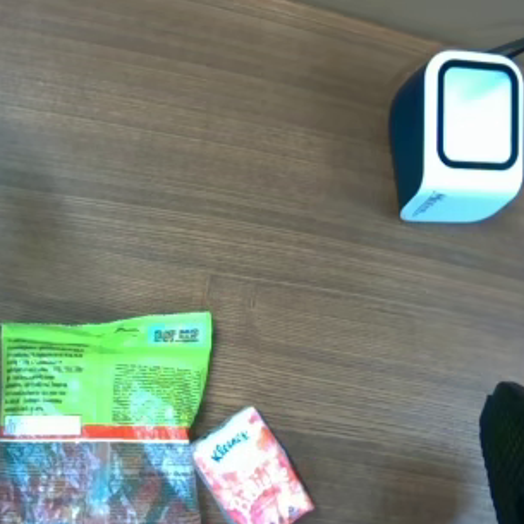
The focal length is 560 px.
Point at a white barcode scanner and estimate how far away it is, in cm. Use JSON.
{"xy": [456, 112], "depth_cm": 42.8}
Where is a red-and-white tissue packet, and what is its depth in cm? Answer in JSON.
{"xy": [243, 463], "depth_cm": 35.4}
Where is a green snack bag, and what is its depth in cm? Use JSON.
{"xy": [105, 380], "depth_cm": 36.2}
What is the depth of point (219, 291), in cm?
42.5
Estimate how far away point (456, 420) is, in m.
0.425
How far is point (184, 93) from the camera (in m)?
0.478
